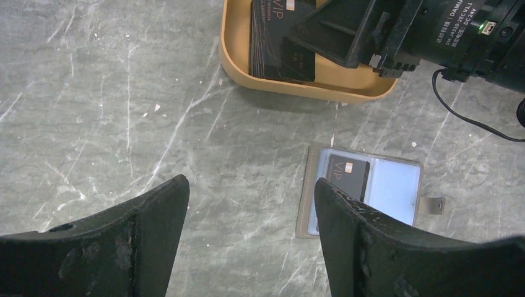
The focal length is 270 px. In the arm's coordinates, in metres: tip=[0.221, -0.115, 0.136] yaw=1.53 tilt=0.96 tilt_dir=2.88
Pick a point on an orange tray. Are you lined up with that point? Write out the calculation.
Orange tray: pixel (343, 85)
Where the gripper would land, going straight down: (217, 171)
Error right in the image: about 0.140 m
Error up in the image: about 0.099 m
Image right, in the arm's axes = (cos(yaw), sin(yaw)) = (cos(1.53), sin(1.53)) = (0.041, 0.999)
Image up, in the arm's axes = (-sin(yaw), cos(yaw)) = (-0.999, 0.041)
Move = error right * image right + error up * image up = 0.140 * (0.041, 0.999) + 0.099 * (-0.999, 0.041) = (-0.093, 0.144) m
Goal = tip + move = (0.221, -0.115) + (-0.093, 0.144) = (0.128, 0.029) m
Length of the move = sqrt((-0.093)^2 + 0.144^2) = 0.171 m
Lined up (within 0.02 m)? 0.171 >= 0.02, so no
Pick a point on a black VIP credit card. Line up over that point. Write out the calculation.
Black VIP credit card: pixel (347, 170)
Where the gripper would land, going straight down: (217, 171)
Error right in the image: about 0.142 m
Error up in the image: about 0.002 m
Image right, in the arm's axes = (cos(yaw), sin(yaw)) = (cos(1.53), sin(1.53)) = (0.041, 0.999)
Image up, in the arm's axes = (-sin(yaw), cos(yaw)) = (-0.999, 0.041)
Move = error right * image right + error up * image up = 0.142 * (0.041, 0.999) + 0.002 * (-0.999, 0.041) = (0.004, 0.142) m
Goal = tip + move = (0.221, -0.115) + (0.004, 0.142) = (0.225, 0.027) m
Length of the move = sqrt(0.004^2 + 0.142^2) = 0.142 m
Lined up before moving (within 0.02 m)? 0.142 >= 0.02, so no
